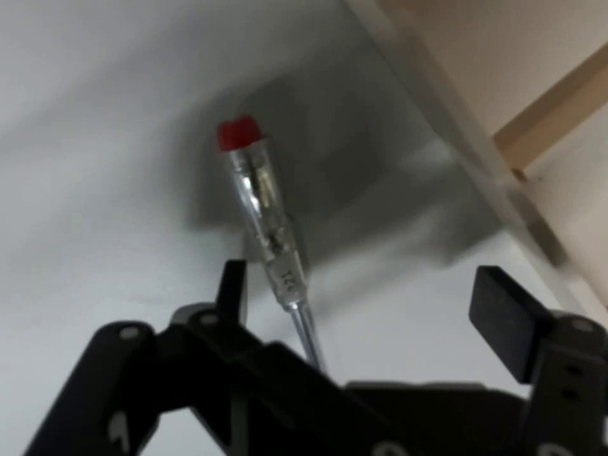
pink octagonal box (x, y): pink octagonal box not found
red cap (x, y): x=239, y=133
